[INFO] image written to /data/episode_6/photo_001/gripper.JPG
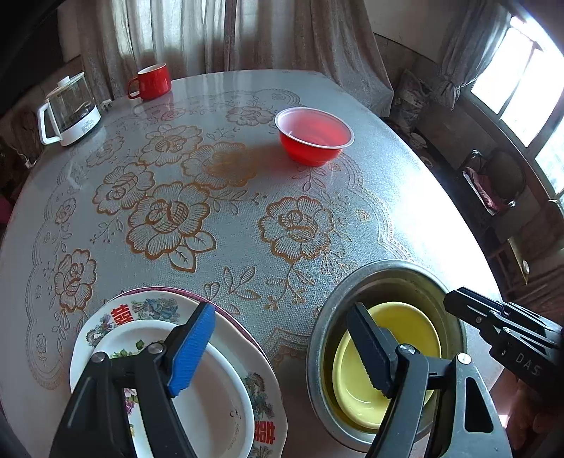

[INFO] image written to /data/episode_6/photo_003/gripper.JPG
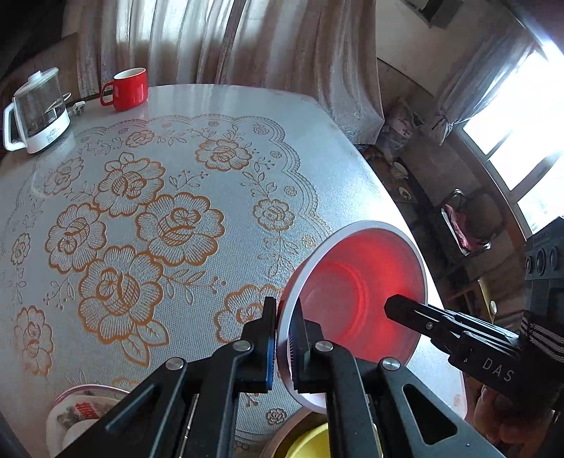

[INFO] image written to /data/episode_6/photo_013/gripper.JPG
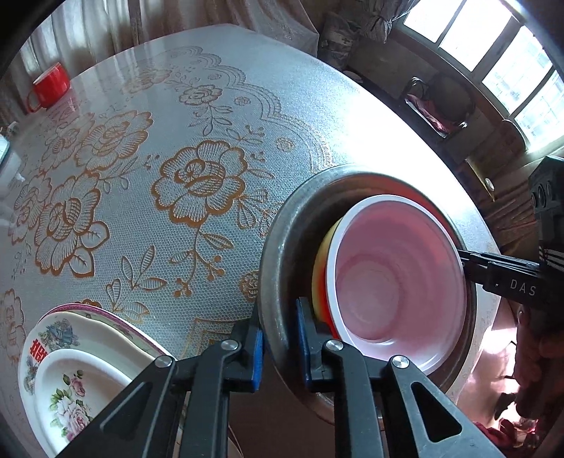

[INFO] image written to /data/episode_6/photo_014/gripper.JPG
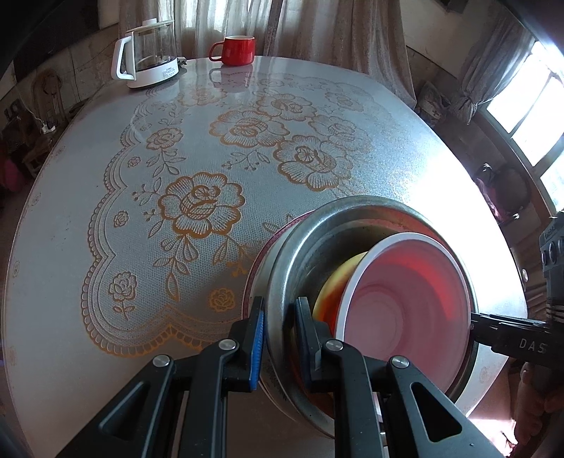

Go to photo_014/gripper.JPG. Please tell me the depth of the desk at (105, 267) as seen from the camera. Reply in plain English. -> The range from the camera to the desk at (105, 267) is 16.1 cm.
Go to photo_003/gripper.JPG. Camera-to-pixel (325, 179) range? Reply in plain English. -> Pixel (325, 179) appears at a camera distance of 36.9 cm.
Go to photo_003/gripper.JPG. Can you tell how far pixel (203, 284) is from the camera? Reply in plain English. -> Pixel (203, 284) is at a depth of 22.1 cm.
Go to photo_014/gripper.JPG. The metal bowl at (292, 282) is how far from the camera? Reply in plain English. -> From the lens, the metal bowl at (292, 282) is about 11.8 cm away.
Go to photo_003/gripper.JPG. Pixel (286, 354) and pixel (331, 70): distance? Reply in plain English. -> Going straight from pixel (286, 354) to pixel (331, 70) covers 165.1 cm.
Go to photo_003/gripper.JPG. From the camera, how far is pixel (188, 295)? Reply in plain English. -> The photo places pixel (188, 295) at a depth of 21.1 cm.
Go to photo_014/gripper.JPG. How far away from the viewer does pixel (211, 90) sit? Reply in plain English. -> Measured from the camera, pixel (211, 90) is 33.3 cm away.
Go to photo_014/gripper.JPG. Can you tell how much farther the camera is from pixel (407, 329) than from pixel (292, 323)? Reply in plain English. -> Along the optical axis, pixel (407, 329) is offset behind pixel (292, 323) by 3.6 cm.
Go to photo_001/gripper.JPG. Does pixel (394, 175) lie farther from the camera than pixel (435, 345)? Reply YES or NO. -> YES
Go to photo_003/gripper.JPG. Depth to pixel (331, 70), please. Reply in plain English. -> Along the camera's viewing axis, pixel (331, 70) is 109.8 cm out.
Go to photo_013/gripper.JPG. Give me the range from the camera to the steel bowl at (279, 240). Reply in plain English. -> Looking through the camera, the steel bowl at (279, 240) is about 10.6 cm away.
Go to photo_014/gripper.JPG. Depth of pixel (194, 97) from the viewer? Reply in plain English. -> The camera sees pixel (194, 97) at a depth of 31.4 cm.
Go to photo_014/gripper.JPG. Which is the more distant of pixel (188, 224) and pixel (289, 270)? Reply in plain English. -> Of the pair pixel (188, 224) and pixel (289, 270), the one farther out is pixel (188, 224).
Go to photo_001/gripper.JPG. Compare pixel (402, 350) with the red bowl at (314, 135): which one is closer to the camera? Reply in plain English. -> Of the two, pixel (402, 350) and the red bowl at (314, 135), the one nearest the camera is pixel (402, 350).
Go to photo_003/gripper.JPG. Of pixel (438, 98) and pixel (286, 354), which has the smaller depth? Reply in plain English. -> Between pixel (438, 98) and pixel (286, 354), the one more in the foreground is pixel (286, 354).
